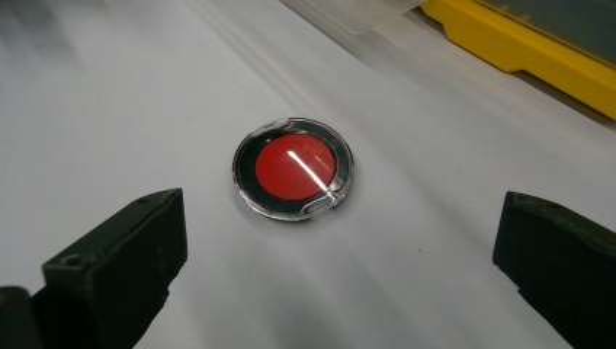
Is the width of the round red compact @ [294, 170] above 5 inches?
Nope.

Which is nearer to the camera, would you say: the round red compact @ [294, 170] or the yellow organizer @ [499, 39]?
The round red compact.

